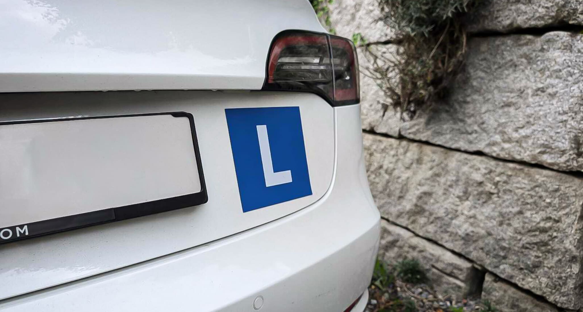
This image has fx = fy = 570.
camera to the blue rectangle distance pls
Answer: 1021 millimetres.
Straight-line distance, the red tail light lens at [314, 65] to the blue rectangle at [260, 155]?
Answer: 229 millimetres.
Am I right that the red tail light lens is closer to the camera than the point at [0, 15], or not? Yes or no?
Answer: No.
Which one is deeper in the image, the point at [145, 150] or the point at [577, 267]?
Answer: The point at [577, 267].
